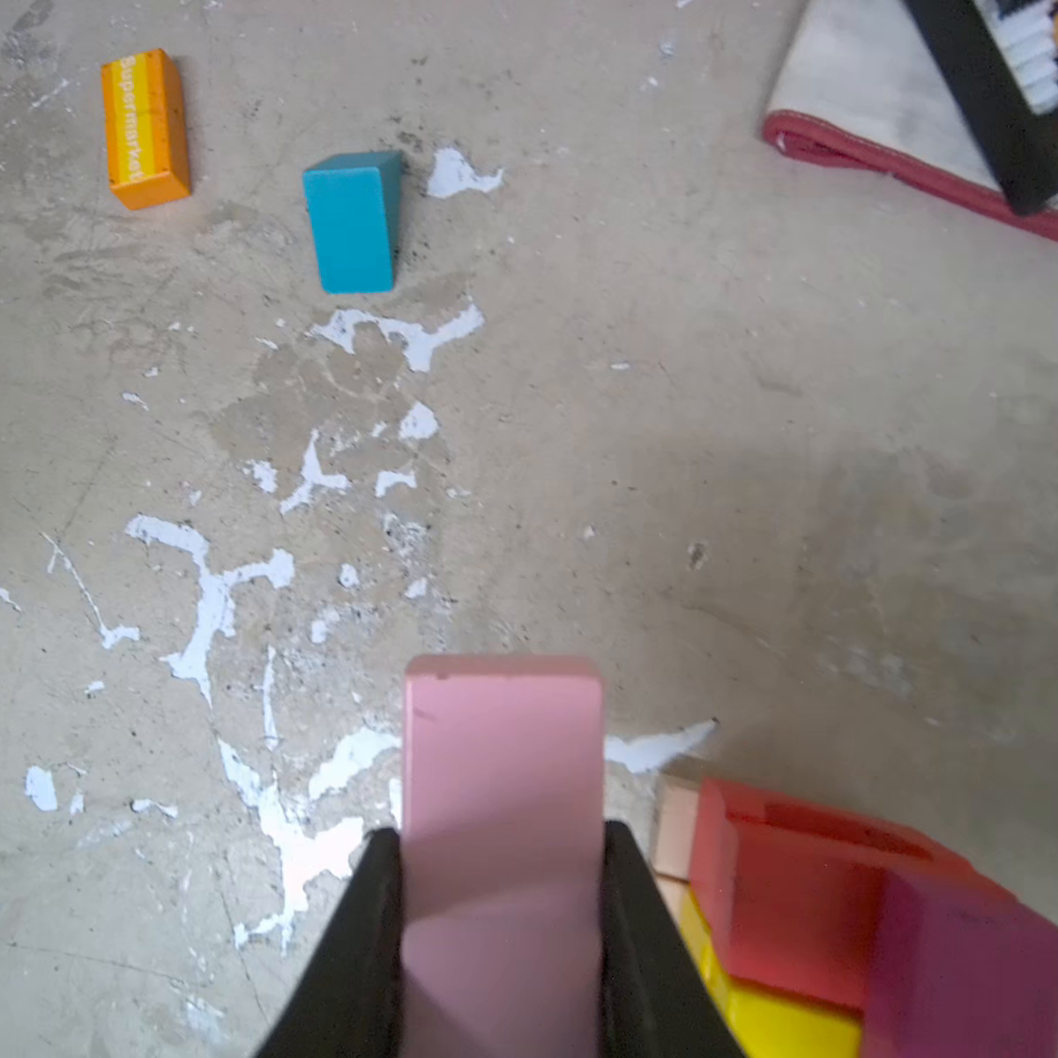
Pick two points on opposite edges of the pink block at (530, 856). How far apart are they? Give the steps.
Physical size ≈ 2.7 cm
Opposite edges: (402, 856), (602, 856)
Size in the image = 602 - 402 = 200 px
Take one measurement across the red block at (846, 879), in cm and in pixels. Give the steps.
Physical size ≈ 5.0 cm
Opposite edges: (815, 999), (864, 815)
Size in the image = √((864 - 815)² + (999 - 815)²) = 190 px
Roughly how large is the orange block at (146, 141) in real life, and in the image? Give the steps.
Physical size ≈ 6.0 cm
Opposite edges: (138, 53), (152, 204)
Size in the image = √((152 - 138)² + (204 - 53)²) = 152 px
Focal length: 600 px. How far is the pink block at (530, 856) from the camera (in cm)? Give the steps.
Depth = focal length × physical size / size in the image = 600 × 2.7 / 200 = 8.1 cm
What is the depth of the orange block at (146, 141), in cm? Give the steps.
Depth = focal length × physical size / size in the image = 600 × 6.0 / 152 = 23.7 cm
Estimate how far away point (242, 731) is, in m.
0.219
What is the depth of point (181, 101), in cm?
25.8
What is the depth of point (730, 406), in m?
0.215
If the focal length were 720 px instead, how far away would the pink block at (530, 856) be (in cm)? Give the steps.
Depth = focal length × physical size / size in the image = 720 × 2.7 / 200 = 9.7 cm
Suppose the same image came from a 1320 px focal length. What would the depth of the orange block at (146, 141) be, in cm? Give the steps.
Depth = focal length × physical size / size in the image = 1320 × 6.0 / 152 = 52.1 cm
